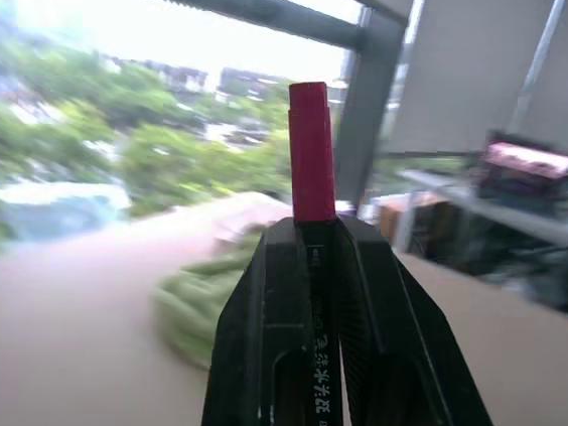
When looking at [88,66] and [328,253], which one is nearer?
[328,253]

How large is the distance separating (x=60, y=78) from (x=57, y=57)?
0.041m

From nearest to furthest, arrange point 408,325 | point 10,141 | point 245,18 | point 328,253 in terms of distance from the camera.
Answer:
point 408,325 → point 328,253 → point 10,141 → point 245,18

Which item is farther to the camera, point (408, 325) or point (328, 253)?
point (328, 253)

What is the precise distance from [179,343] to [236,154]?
0.863 m

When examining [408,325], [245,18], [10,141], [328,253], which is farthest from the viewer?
[245,18]

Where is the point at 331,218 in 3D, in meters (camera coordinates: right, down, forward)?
(0.011, 0.001, 0.095)

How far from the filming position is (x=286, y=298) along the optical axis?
6.5 cm

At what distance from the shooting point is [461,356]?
0.201 ft

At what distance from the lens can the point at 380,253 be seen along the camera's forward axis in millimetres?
78

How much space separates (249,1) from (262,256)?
1097 mm

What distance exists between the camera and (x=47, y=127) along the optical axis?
0.838m

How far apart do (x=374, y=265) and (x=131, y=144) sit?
3.306 feet

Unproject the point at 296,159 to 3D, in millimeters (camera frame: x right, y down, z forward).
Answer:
(3, -13, 97)

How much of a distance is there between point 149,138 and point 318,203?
999 millimetres

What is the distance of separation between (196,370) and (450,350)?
1.201 feet

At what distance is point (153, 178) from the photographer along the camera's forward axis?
41.29 inches

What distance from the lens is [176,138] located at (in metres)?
1.062

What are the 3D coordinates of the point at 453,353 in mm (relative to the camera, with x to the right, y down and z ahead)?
(26, 22, 61)

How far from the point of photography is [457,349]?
6.2cm

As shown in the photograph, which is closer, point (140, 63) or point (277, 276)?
point (277, 276)

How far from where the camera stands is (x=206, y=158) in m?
1.146

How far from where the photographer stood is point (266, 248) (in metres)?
0.083
